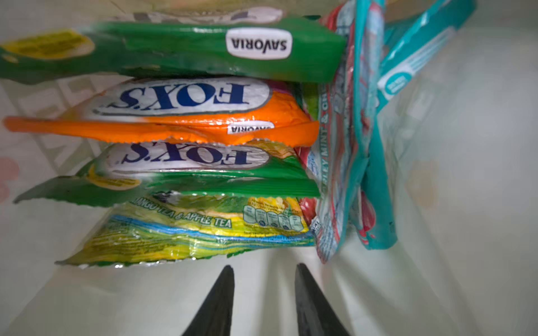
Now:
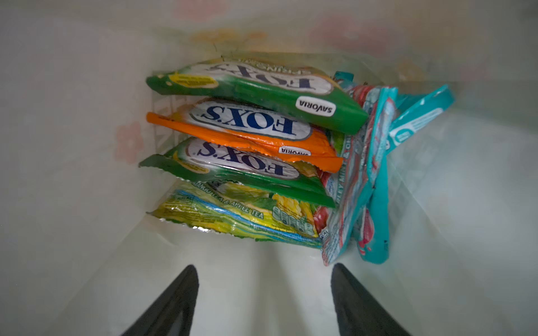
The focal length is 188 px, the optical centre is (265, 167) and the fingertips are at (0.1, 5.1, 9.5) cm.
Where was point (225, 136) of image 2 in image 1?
[138, 127]
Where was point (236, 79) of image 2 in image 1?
[116, 25]
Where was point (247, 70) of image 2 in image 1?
[150, 15]
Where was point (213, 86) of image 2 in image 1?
[88, 48]
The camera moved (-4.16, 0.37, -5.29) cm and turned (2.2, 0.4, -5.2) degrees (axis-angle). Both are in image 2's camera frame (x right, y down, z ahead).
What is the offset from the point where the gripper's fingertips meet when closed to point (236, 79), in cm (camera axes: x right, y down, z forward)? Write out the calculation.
Same point in image 1: (116, 25)
Lens distortion: small
Corrected for the turn = (116, 25) rotated by (-2.2, -0.4, 5.2) degrees = (131, 23)
Shift in x = 131 − 236 = -105 px
Pixels from centre = 131 − 265 = -134 px
Depth = (focal length × move right − pixels from centre × move ahead) ÷ shift = (188 × (-4.16) − (-134) × (-5.29)) ÷ (-105) = (-782.08 − 708.86) ÷ (-105) = -1490.94 ÷ (-105) = 14.2 cm
Right of the camera ≈ -2.2 cm
Down from the camera ≈ -6.2 cm
Offset = (right, down, depth) − fingertips = (-2.2, -6.2, 14.2) − (0.1, 5.1, 9.5) = (-2.3, -11.3, 4.7) cm
Between the fingers? no
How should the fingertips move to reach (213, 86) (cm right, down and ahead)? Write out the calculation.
Same point in image 1: (88, 48)
Lens distortion: small
Corrected for the turn = (88, 48) rotated by (-2.2, -0.4, 5.2) degrees = (101, 42)
Shift in x = 101 − 213 = -112 px
Pixels from centre = 101 − 265 = -164 px
Depth = (focal length × move right − pixels from centre × move ahead) ÷ shift = (188 × (-4.16) − (-164) × (-5.29)) ÷ (-112) = (-782.08 − 867.56) ÷ (-112) = -1649.64 ÷ (-112) = 14.7 cm
Right of the camera ≈ -4.1 cm
Down from the camera ≈ -5.9 cm
Offset = (right, down, depth) − fingertips = (-4.1, -5.9, 14.7) − (0.1, 5.1, 9.5) = (-4.2, -11.0, 5.2) cm
Between the fingers? no
